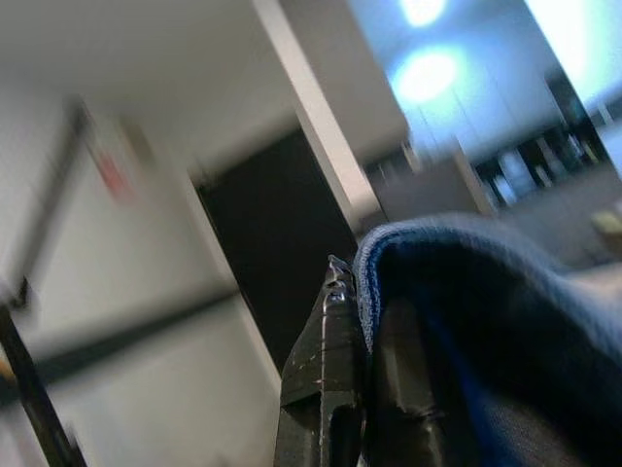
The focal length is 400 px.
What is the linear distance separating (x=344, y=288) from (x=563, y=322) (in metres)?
0.042

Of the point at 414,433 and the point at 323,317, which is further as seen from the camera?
the point at 323,317

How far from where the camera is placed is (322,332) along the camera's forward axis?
7.6 centimetres

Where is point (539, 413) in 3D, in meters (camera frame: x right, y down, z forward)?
(0.048, 0.039, 0.084)

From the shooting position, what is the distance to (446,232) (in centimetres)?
8.1

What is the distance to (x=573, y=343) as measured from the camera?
75 mm

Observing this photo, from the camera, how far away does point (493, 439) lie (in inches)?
3.29

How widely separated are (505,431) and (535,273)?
35 millimetres

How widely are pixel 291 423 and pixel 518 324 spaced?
0.050 m

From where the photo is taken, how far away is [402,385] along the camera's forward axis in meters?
0.061

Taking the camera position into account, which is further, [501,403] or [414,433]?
[501,403]

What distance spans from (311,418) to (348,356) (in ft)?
0.038

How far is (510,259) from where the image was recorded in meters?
0.077

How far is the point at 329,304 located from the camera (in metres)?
0.081

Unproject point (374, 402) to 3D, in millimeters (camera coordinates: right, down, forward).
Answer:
(10, 28, 65)

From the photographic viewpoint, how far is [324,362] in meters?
0.067

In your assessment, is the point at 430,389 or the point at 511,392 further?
the point at 511,392

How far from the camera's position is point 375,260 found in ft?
0.256

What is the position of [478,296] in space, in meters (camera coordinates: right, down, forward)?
(0.035, 0.014, 0.084)
